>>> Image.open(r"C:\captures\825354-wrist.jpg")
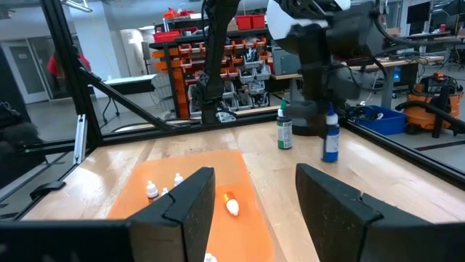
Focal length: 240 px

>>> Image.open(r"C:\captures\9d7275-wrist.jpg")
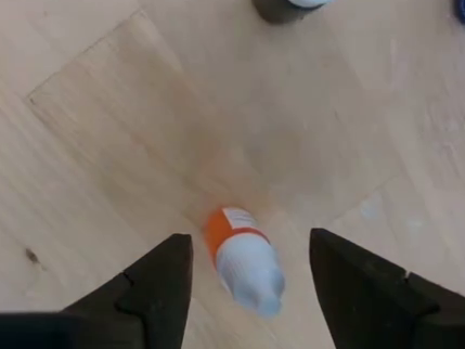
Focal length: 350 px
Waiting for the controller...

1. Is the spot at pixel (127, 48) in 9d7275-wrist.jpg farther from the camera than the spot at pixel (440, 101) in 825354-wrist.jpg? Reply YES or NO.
NO
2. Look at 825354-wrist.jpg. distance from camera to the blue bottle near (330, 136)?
0.47 m
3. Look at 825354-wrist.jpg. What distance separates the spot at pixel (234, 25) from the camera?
2.30 m
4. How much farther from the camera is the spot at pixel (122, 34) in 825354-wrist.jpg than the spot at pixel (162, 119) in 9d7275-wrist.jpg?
4.38 m
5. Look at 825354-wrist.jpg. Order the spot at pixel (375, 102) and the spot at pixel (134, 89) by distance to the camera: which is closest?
the spot at pixel (375, 102)
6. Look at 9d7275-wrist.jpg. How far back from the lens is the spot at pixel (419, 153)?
0.13 m
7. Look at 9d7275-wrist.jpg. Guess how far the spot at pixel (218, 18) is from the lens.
0.11 m
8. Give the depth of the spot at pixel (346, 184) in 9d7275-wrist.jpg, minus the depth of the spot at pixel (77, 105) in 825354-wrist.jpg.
-0.55 m
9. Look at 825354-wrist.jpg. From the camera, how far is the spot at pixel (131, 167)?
0.57 m
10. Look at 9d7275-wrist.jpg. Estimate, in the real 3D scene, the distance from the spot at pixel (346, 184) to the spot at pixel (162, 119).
0.07 m
